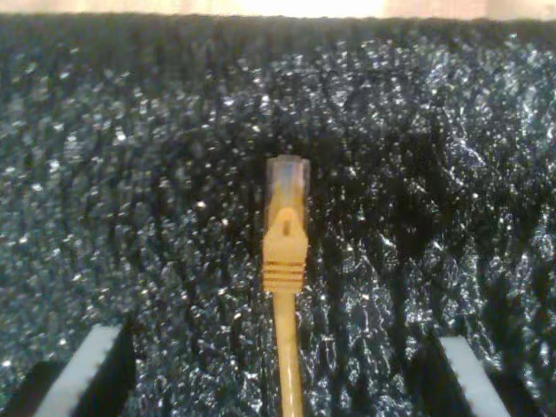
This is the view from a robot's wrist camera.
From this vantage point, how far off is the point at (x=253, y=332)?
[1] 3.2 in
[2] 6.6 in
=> 2
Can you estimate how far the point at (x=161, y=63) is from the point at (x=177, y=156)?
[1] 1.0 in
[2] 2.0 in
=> 1
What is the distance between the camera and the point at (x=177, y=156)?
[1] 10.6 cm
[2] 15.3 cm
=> 2
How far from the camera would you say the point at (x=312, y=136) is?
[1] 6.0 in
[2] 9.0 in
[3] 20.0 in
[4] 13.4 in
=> 1
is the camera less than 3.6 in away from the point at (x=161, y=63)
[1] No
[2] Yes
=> 1
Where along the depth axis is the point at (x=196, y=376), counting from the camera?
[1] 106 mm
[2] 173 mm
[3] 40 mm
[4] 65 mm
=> 2
